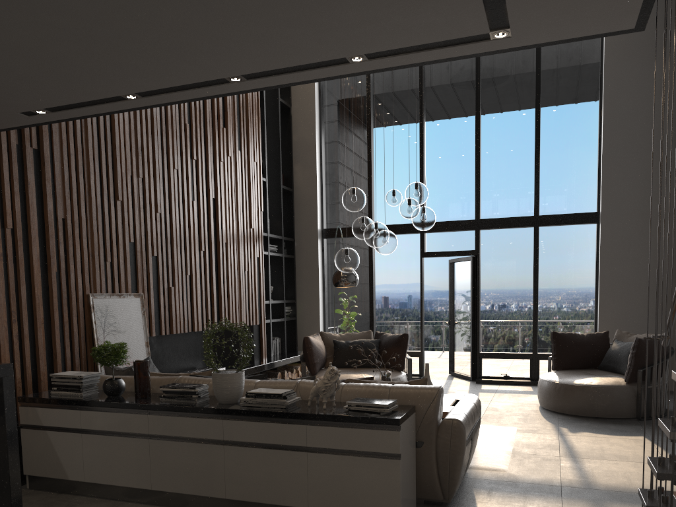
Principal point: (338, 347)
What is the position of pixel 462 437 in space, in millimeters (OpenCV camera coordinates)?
(771, 556, 3579)

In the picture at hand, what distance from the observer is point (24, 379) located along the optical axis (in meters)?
4.59

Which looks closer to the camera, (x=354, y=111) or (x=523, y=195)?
(x=523, y=195)

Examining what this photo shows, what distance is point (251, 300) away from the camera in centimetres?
806

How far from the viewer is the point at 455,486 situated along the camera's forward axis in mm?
3677

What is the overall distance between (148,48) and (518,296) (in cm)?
704

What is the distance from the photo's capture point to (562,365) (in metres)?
7.29

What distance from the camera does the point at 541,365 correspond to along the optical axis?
879cm

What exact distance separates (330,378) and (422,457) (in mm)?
780

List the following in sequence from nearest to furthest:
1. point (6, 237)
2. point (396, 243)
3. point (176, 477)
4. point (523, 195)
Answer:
point (176, 477), point (6, 237), point (396, 243), point (523, 195)

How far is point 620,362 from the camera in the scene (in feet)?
22.1

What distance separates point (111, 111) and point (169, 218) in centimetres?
247

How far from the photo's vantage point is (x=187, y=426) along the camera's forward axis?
3.75m

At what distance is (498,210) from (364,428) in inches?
255

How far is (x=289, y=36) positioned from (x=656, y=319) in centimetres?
217

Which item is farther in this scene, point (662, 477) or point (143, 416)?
point (143, 416)

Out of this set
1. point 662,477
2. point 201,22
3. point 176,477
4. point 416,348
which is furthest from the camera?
point 416,348

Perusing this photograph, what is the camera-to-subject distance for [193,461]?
376 cm

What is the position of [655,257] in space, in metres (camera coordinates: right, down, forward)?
(4.35, -1.24, 7.92)

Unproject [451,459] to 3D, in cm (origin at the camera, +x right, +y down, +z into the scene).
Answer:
(71, 70, 361)

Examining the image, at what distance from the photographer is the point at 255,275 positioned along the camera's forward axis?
26.6ft

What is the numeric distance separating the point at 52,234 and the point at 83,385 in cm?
143

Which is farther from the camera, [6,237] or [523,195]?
[523,195]
